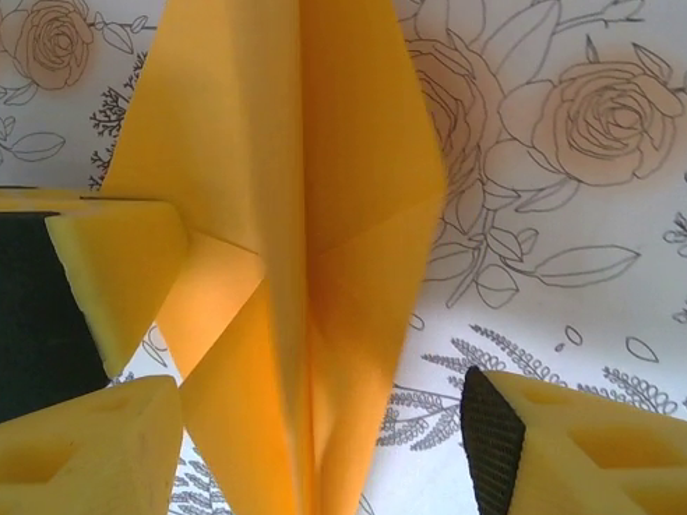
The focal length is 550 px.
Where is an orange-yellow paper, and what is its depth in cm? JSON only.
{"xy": [278, 120], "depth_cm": 13.2}
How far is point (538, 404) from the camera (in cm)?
7.6
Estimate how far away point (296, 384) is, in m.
0.133
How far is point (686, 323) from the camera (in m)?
0.111
